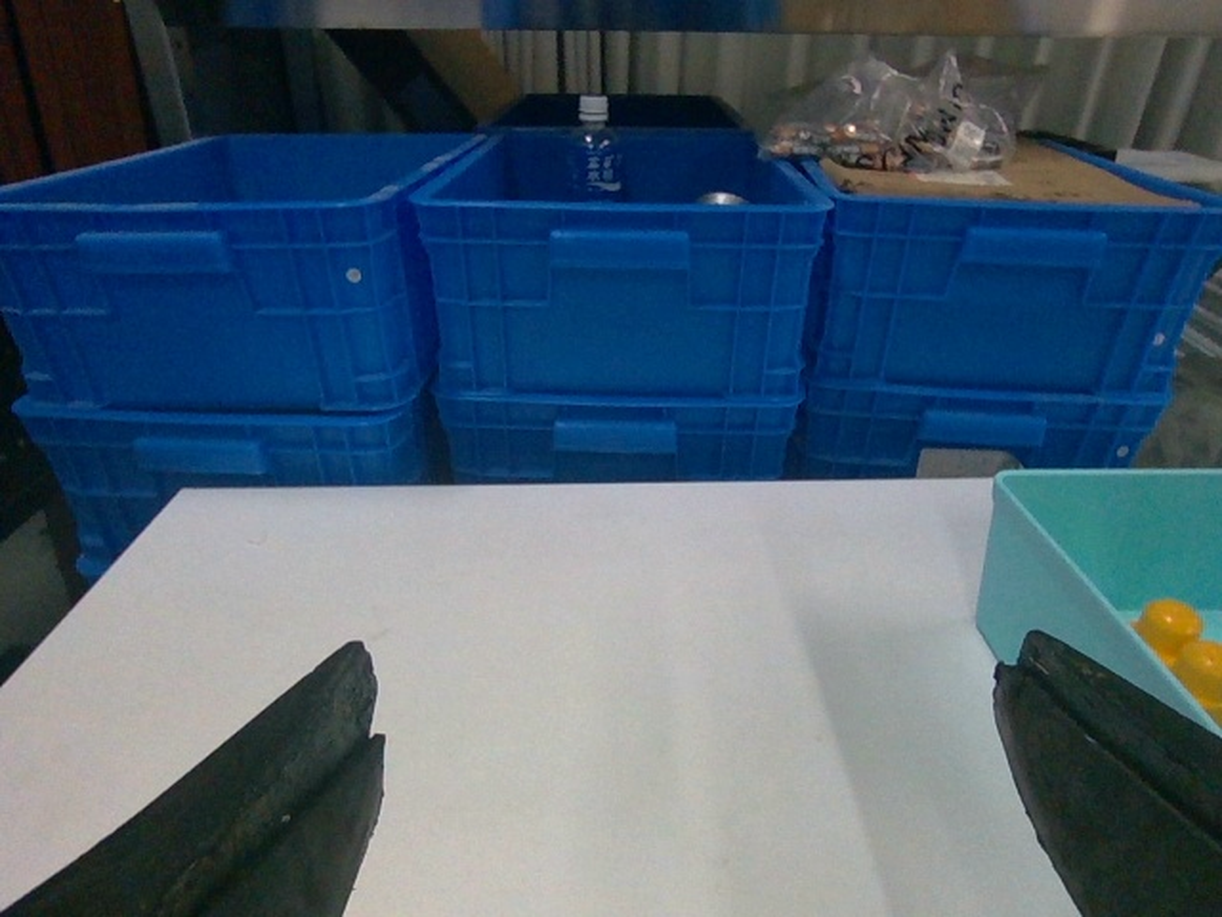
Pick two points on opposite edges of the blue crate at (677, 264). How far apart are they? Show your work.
Physical size ≈ 28.4 cm
Edges: (432, 264), (810, 264)
Apparent size = 810 - 432 = 378 px
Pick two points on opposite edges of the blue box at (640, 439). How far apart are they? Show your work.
Physical size ≈ 28.7 cm
Edges: (447, 437), (784, 442)
Apparent size = √((784 - 447)² + (442 - 437)²) = 337 px
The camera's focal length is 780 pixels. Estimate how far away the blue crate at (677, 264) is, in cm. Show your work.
Distance from the camera = focal length · physical size / apparent size = 780 · 28.4 / 378 = 58.6 cm
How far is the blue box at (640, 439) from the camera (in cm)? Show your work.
Distance from the camera = focal length · physical size / apparent size = 780 · 28.7 / 337 = 66.4 cm
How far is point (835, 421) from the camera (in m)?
0.68
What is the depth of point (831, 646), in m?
0.45
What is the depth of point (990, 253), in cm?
58.7
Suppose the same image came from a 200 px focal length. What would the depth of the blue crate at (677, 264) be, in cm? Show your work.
Distance from the camera = focal length · physical size / apparent size = 200 · 28.4 / 378 = 15.0 cm
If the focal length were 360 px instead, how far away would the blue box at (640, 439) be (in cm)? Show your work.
Distance from the camera = focal length · physical size / apparent size = 360 · 28.7 / 337 = 30.7 cm
